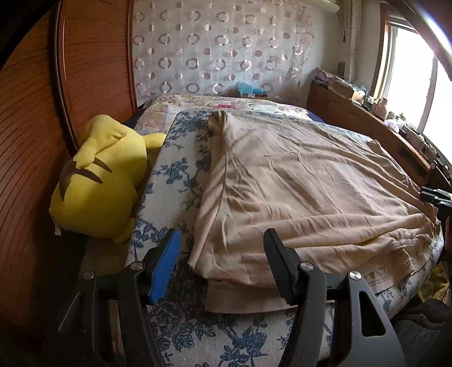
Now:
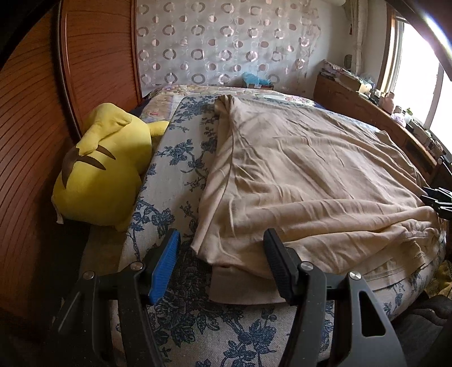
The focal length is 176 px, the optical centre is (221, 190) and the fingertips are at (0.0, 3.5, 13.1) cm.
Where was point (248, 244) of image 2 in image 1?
[240, 260]
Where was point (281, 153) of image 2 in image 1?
[271, 172]
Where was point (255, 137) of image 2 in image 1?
[247, 157]
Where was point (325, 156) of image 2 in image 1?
[315, 172]
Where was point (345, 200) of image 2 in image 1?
[333, 215]
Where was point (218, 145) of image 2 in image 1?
[212, 164]
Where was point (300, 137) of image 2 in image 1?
[291, 153]
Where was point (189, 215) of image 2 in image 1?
[185, 233]
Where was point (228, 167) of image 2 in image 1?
[221, 187]
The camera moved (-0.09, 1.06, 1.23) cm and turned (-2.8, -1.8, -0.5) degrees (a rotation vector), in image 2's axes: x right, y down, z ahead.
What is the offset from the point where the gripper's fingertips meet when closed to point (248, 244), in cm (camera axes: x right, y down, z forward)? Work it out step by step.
In image 1: (240, 260)
Lens distortion: small
With the camera's turn undone = (240, 260) rotated by (2.8, 1.8, 0.5) degrees = (245, 251)
Shift in y = 251 - 244 = 7 px, too small to triangulate
Estimated depth ≈ 11.6 cm
Right of the camera ≈ 1.8 cm
Down from the camera ≈ 3.8 cm
From the fingertips = (right, down, depth) - fingertips = (1.8, 3.8, 11.6) - (0.0, 3.5, 13.1) = (1.8, 0.3, -1.5) cm
Between the fingers? yes
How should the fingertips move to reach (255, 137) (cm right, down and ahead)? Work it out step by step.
In image 1: (247, 157)
Lens distortion: too large to triangulate
Estimated depth ≈ 19.9 cm
Right of the camera ≈ 4.0 cm
Down from the camera ≈ -6.2 cm
From the fingertips = (right, down, depth) - fingertips = (4.0, -6.2, 19.9) - (0.0, 3.5, 13.1) = (4.0, -9.7, 6.8) cm
Between the fingers? no
